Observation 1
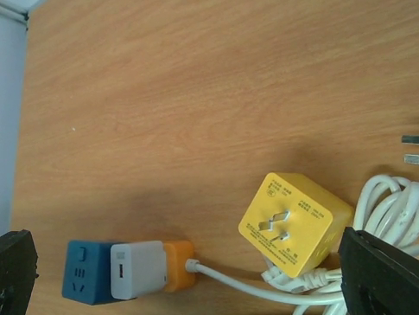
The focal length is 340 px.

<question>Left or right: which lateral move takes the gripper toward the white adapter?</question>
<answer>left</answer>
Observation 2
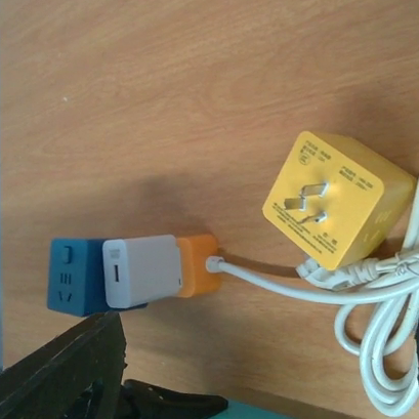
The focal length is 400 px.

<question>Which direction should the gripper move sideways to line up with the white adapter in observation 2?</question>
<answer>left</answer>
